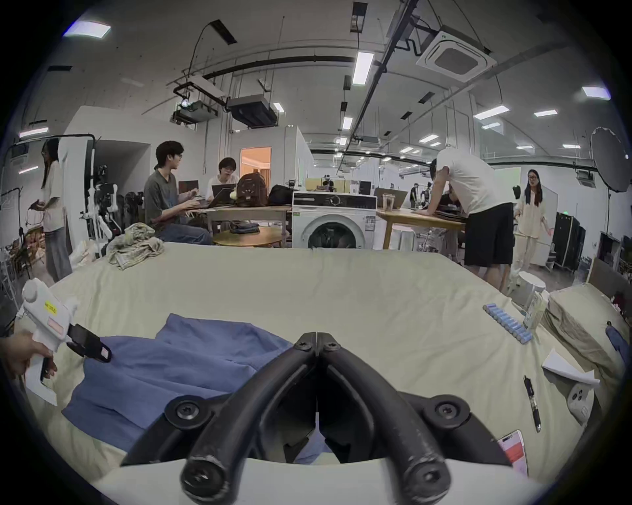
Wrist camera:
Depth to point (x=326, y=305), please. 0.46 metres
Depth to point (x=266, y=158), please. 5.66 metres
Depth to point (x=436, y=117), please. 4.78 metres
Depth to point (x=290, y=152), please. 5.53 metres
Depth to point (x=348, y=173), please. 7.40 metres
